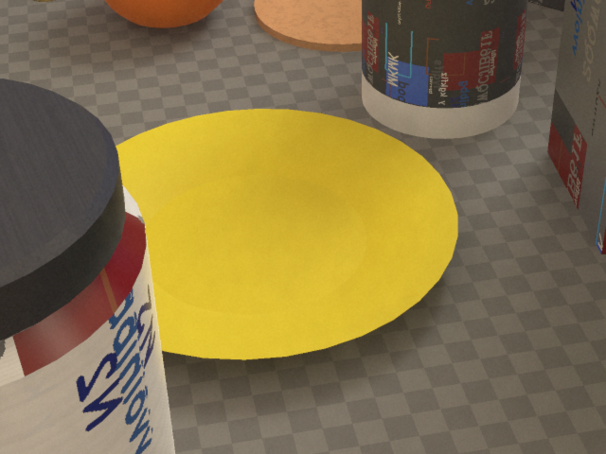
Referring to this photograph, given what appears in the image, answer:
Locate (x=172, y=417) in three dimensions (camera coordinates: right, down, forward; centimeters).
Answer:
(-4.1, 6.0, 38.3)

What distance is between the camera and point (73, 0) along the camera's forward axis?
2.017 ft

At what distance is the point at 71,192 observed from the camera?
8.63 inches

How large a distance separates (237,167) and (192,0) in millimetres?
114

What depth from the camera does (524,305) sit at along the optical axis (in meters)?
0.421

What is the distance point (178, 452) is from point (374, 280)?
9.3 cm

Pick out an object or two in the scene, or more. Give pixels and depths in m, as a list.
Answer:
- plate [283, 230]: 0.452 m

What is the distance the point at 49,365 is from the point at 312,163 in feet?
0.905

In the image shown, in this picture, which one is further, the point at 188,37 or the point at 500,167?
the point at 188,37

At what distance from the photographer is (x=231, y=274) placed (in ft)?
1.417

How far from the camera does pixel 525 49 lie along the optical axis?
0.563 meters

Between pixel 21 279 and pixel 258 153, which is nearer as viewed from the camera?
pixel 21 279

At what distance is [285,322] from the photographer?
1.318 feet

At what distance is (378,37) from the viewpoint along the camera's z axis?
0.493m

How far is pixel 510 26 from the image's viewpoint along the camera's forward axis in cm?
48.4

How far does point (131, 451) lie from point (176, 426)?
13.8 cm

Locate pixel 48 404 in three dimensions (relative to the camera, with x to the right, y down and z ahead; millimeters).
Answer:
(-46, 32, 217)

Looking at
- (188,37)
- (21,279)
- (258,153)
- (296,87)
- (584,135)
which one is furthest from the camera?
(188,37)
